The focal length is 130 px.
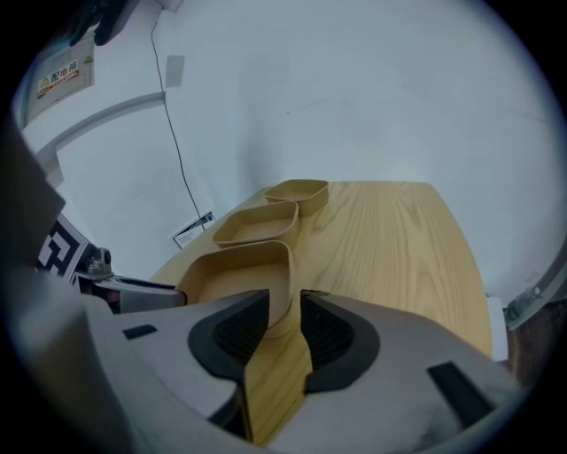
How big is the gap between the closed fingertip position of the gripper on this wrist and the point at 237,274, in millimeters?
92

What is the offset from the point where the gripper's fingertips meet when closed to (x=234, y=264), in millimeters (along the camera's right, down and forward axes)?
(-64, 4, 77)

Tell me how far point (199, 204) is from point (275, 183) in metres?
0.528

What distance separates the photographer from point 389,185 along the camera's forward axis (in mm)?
295

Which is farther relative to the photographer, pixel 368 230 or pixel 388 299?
pixel 368 230

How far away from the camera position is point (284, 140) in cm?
41.3

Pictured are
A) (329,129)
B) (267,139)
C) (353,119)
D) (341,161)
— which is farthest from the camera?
(267,139)

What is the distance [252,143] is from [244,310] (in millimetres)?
569

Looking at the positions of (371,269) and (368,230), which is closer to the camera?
(371,269)

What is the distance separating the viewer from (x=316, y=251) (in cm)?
20.2

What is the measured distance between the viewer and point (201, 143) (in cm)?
62.5

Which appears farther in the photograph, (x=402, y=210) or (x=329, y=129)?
(x=329, y=129)

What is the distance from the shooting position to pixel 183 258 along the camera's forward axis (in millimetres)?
295

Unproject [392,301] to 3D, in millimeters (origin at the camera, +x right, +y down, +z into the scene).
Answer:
(116, 81, 108)

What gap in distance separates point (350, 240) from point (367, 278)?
7.0 centimetres

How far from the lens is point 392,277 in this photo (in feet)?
0.422

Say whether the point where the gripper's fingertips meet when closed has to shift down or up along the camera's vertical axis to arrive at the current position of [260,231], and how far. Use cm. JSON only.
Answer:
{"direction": "up", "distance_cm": 3.9}

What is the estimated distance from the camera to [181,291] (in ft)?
0.453

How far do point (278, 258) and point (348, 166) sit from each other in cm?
35.4

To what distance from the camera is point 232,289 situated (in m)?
0.161

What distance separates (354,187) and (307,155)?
0.184 m

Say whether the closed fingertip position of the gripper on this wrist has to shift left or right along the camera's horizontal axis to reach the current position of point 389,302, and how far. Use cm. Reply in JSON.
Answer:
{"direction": "right", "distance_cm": 11.9}

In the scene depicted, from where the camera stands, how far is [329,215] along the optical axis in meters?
0.267

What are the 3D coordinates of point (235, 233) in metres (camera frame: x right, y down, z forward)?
(-0.105, 0.018, 0.281)

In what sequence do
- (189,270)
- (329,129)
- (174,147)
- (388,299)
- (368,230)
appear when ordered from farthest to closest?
(174,147)
(329,129)
(368,230)
(189,270)
(388,299)

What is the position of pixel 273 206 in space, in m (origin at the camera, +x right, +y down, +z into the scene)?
(-0.022, -0.041, 0.283)

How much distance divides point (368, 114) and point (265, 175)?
427mm
